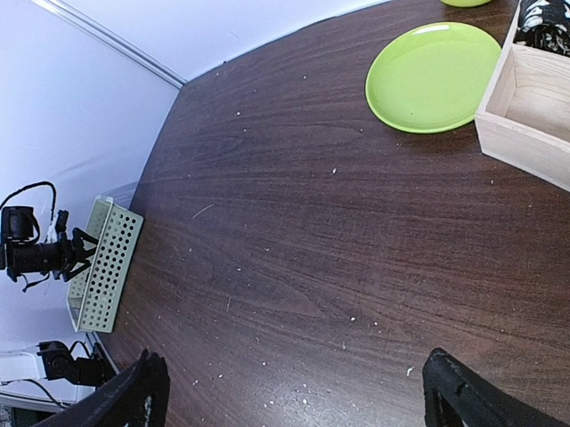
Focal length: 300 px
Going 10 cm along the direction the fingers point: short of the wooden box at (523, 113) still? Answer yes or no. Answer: yes
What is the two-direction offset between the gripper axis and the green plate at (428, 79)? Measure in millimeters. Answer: 140 mm to the right; 104 mm up
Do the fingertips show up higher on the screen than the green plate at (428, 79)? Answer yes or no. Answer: no
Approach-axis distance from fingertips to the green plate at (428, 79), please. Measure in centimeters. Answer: roughly 23.6 cm
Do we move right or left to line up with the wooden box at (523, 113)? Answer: right
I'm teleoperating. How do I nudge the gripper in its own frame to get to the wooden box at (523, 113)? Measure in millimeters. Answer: 198 mm to the right; 86 mm up; 151 mm forward
